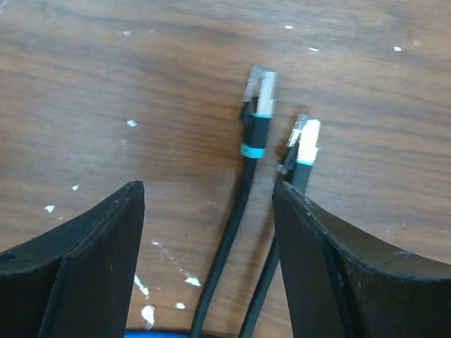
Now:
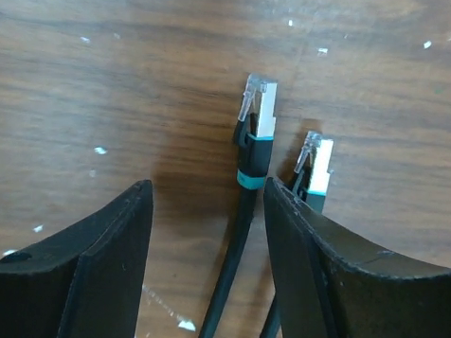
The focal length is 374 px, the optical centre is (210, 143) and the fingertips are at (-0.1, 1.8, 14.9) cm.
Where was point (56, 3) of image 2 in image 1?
[106, 4]
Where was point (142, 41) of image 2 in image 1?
[171, 36]
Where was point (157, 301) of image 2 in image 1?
[169, 257]
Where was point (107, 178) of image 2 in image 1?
[136, 147]
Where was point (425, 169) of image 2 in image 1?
[397, 151]
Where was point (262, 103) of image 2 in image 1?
[262, 88]
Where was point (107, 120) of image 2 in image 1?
[139, 98]
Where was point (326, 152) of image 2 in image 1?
[314, 132]
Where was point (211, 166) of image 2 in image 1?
[220, 140]
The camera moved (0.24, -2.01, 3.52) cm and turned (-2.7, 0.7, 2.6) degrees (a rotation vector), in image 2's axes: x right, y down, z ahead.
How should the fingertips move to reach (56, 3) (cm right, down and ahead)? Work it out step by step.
Match in image 1: (106, 4)
Lens distortion: small
With the camera's turn undone = (106, 4) rotated by (2.7, -0.7, -2.6) degrees = (92, -12)
Parallax in x = 92 − 56 = 36 px
Pixels from centre = 92 − 210 = -118 px
Depth = (focal length × move right − pixels from centre × move ahead) / parallax = (374 × 0.24 − (-118) × 3.52) / 36 = (89.76 − (-415.36)) / 36 = 505.12 / 36 = 14.0 cm
Right of the camera = (x − centre x) × depth / focal length = (56 − 210) × 14.0 / 374 = -5.8 cm
Down from the camera = (y − centre y) × depth / focal length = (3 − 143) × 14.0 / 374 = -5.2 cm
From the fingertips = (right, down, depth) − fingertips = (-5.8, -5.2, 14.0) − (-0.1, 1.8, 14.9) = (-5.7, -7.0, -0.9) cm
Would closing now pinch that exact spot? no
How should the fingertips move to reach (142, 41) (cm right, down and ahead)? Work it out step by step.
Match in image 1: (171, 36)
Lens distortion: small
With the camera's turn undone = (171, 36) rotated by (2.7, -0.7, -2.6) degrees = (160, 19)
Parallax in y = 19 − 41 = -22 px
Pixels from centre = 19 − 143 = -124 px
Depth = (focal length × move down − pixels from centre × move ahead) / parallax = (374 × (-2.01) − (-124) × 3.52) / (-22) = (-751.74 − (-436.48)) / (-22) = -315.26 / (-22) = 14.3 cm
Right of the camera = (x − centre x) × depth / focal length = (142 − 210) × 14.3 / 374 = -2.6 cm
Down from the camera = (y − centre y) × depth / focal length = (41 − 143) × 14.3 / 374 = -3.9 cm
From the fingertips = (right, down, depth) − fingertips = (-2.6, -3.9, 14.3) − (-0.1, 1.8, 14.9) = (-2.5, -5.7, -0.6) cm
Would closing now pinch that exact spot? no
